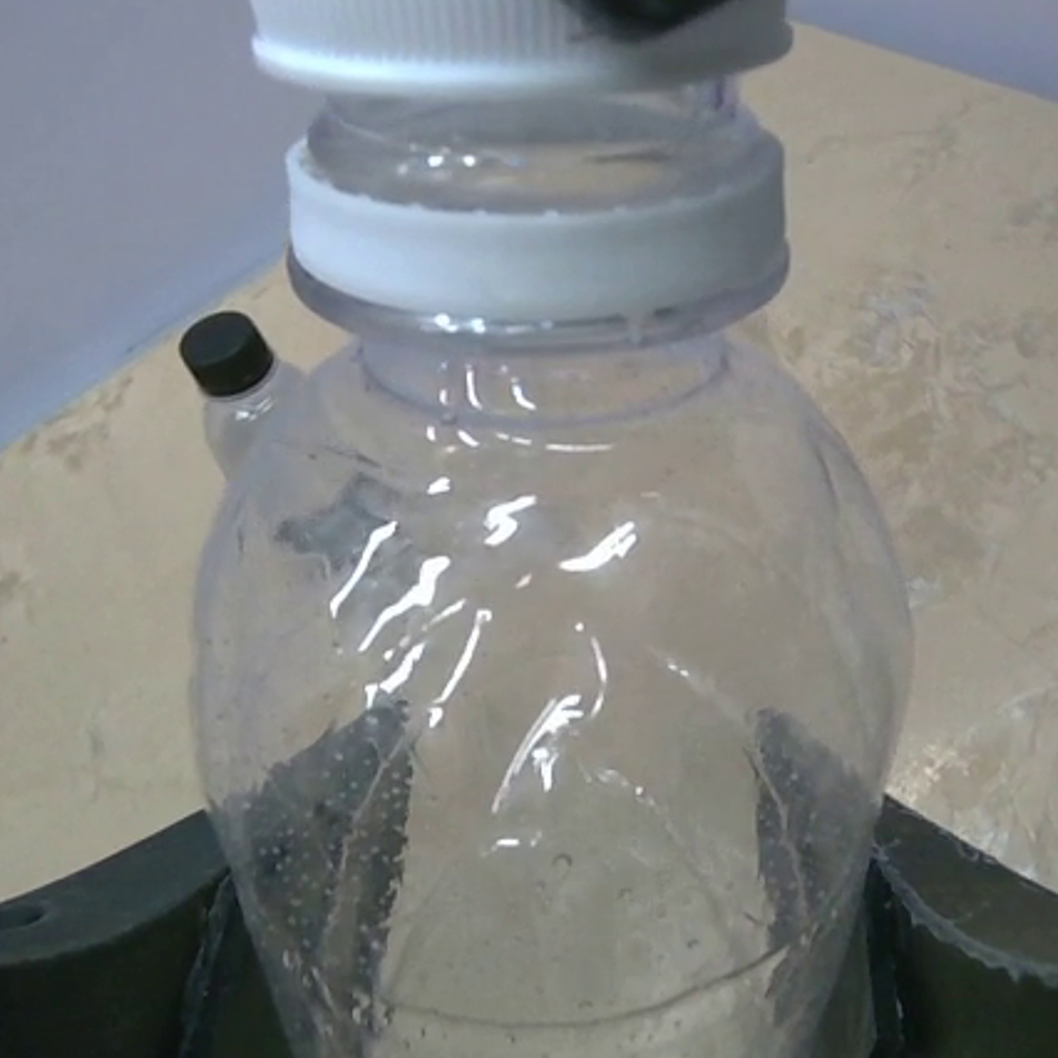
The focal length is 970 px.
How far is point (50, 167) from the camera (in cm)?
55.3
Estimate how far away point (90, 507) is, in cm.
53.8
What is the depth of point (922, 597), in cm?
42.9
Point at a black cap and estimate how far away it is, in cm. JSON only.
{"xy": [227, 356], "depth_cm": 35.2}
